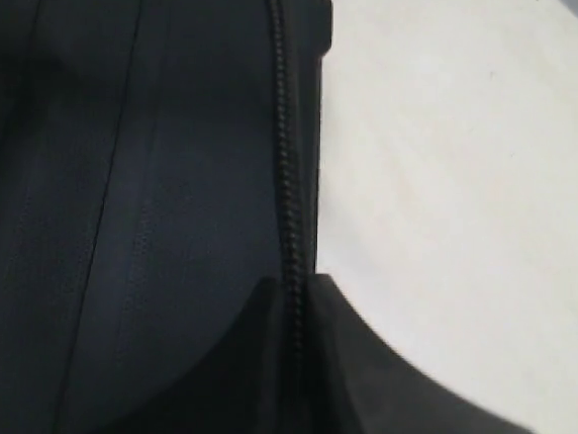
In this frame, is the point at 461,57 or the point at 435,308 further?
the point at 461,57

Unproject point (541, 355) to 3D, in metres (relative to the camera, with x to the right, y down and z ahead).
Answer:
(0.116, 0.063, 0.237)

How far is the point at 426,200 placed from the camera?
25.4 centimetres

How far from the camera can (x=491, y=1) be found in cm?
30.7

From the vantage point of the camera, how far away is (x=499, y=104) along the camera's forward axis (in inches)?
11.06

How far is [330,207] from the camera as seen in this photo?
24.5cm

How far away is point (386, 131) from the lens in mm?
265

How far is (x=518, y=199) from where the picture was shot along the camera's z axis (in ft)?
0.860

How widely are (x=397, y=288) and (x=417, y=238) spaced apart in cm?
2.8

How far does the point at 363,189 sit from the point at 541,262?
9.4cm

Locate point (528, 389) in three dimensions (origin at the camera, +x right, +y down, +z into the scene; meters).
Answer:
(0.107, 0.077, 0.230)

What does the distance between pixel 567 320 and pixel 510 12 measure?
0.603 feet

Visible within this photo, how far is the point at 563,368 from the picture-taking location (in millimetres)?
236

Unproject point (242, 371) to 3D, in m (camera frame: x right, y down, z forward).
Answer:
(-0.007, 0.024, 0.079)

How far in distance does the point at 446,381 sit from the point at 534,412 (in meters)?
0.041

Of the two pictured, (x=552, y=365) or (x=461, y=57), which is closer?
(x=552, y=365)

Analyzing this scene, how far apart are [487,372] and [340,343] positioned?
0.557 ft

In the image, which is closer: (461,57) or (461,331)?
(461,331)

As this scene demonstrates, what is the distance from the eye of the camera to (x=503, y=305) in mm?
242

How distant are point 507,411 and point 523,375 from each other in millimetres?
18

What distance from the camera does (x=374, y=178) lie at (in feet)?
0.834
